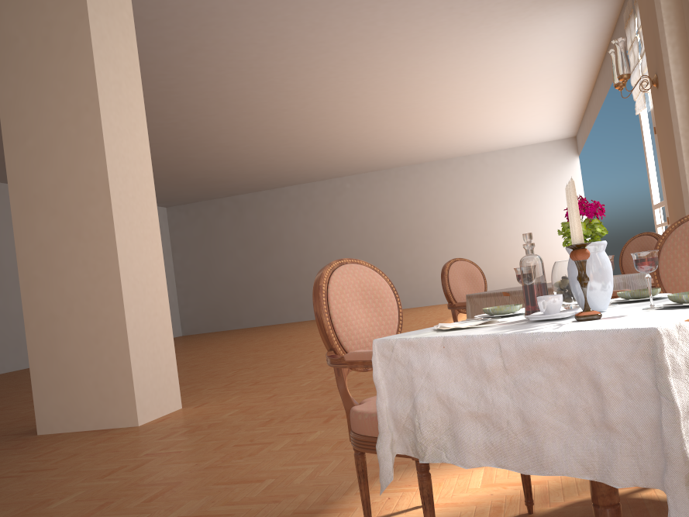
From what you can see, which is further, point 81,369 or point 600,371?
point 81,369

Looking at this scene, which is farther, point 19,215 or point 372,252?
point 372,252

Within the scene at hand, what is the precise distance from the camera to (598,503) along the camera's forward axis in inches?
68.9

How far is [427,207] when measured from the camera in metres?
19.3

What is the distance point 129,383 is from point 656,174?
20.1ft

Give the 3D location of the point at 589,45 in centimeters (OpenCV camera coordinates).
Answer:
(375, -326, 1048)

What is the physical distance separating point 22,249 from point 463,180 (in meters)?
14.9

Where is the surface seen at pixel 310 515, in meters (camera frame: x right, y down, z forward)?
(-0.13, 0.96, 2.55)

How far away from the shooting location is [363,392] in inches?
209

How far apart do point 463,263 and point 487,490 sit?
262 centimetres

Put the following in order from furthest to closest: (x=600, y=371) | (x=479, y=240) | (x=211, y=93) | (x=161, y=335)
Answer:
1. (x=479, y=240)
2. (x=211, y=93)
3. (x=161, y=335)
4. (x=600, y=371)

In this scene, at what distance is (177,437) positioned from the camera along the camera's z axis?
4.48 m

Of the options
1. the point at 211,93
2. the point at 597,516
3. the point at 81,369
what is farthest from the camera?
the point at 211,93

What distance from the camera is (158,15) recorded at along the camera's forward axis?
7.50 m

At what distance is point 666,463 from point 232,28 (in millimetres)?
7739

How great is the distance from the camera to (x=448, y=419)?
5.39 feet

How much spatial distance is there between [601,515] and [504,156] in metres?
17.7

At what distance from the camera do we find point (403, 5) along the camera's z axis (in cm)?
806

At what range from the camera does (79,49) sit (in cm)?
529

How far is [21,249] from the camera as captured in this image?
5.42 metres

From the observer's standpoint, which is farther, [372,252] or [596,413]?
[372,252]

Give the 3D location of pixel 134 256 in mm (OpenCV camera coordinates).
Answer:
(-1643, -18, 5408)

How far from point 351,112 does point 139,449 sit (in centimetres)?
941
